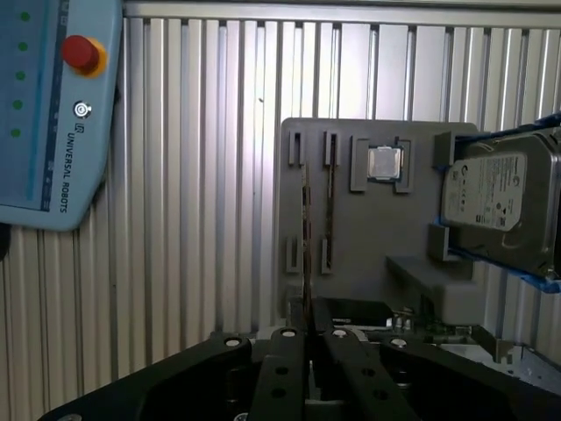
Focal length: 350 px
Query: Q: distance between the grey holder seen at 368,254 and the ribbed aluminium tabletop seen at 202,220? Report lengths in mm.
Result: 182 millimeters
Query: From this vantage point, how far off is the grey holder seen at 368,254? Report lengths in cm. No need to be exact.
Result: 37 centimeters
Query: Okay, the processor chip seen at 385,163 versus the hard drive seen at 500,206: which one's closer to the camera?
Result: the hard drive
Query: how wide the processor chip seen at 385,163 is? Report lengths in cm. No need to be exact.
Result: 3 centimeters
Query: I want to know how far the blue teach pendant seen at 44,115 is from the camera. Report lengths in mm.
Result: 336 millimeters
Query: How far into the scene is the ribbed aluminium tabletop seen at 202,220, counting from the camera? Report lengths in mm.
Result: 375 millimeters
